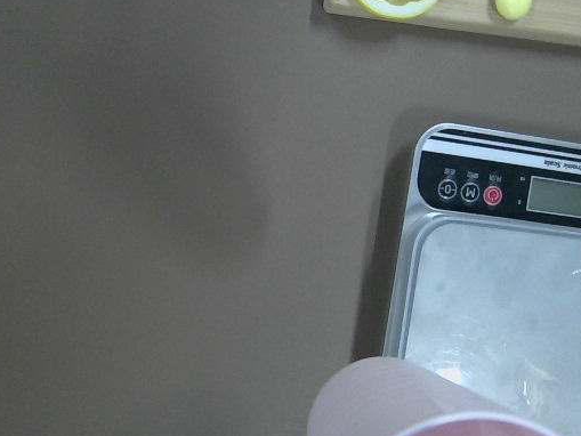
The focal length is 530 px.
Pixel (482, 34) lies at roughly 33.6cm from the camera.
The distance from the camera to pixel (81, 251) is 30.9cm.
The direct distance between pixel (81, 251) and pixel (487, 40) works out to 28.0cm.
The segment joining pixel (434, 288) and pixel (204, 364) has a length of 14.6cm.
